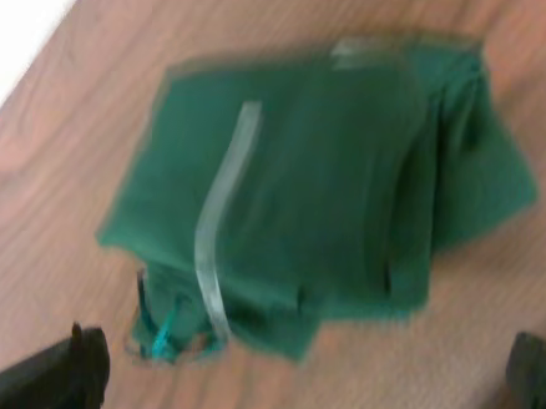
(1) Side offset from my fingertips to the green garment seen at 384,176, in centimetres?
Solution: right by 2.7 centimeters
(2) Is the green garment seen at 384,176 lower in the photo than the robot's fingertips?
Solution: no
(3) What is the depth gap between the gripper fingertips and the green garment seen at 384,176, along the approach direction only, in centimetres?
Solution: 6.8 centimeters
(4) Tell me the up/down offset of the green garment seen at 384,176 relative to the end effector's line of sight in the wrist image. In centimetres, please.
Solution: up by 2.2 centimeters
